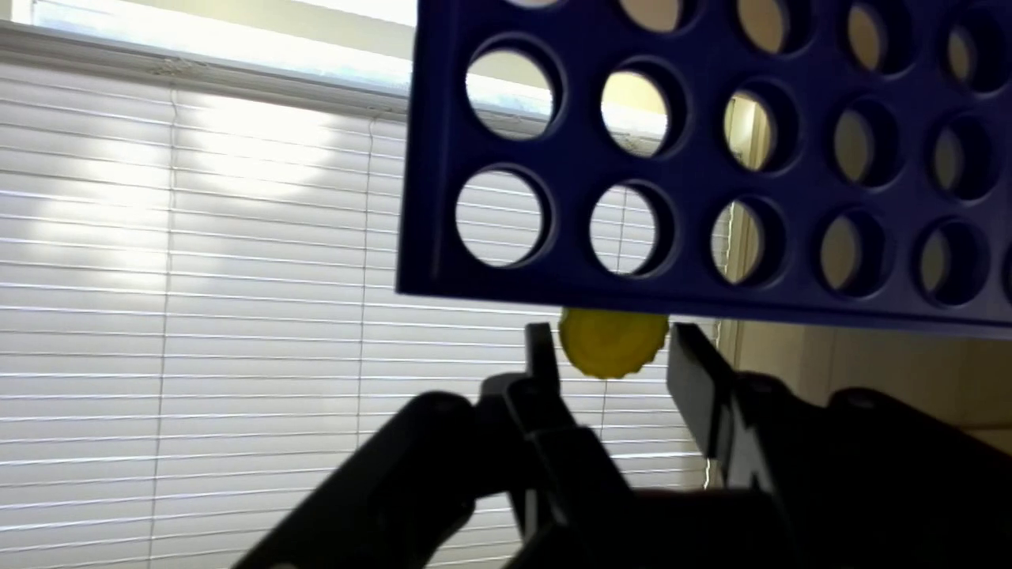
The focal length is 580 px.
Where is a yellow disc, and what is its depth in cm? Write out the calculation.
Position in the image: (613, 341)
Opposite edges: (610, 378), (615, 311)
Span in the image = √((615 − 610)² + (378 − 311)²) = 67 px
Real span ≈ 2.0 cm
Distance = focal length × real span / span in the image = 580 × 2.0 / 67 = 17.3 cm
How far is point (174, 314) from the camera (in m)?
0.606
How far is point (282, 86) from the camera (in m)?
0.624
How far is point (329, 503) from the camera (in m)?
0.092
